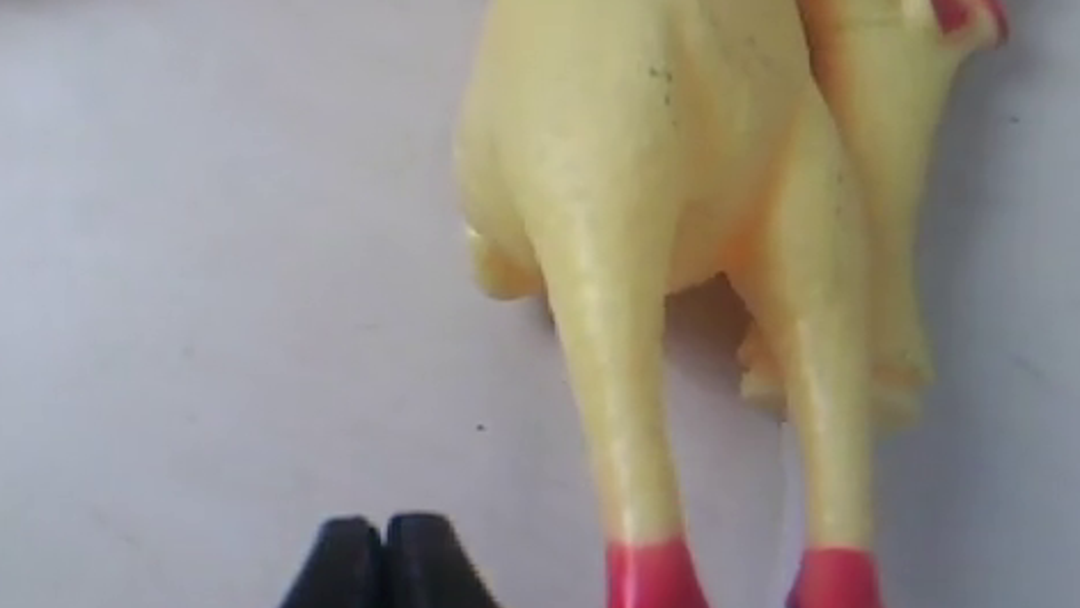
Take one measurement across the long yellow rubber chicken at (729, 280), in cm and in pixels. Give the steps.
Real span: about 10.0 cm
Endpoints: (470, 244), (913, 307)
Span in the image = sqrt((913 - 470)^2 + (307 - 244)^2) = 447 px
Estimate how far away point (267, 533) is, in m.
0.291
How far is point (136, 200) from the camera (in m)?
0.314
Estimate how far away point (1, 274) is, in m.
0.314
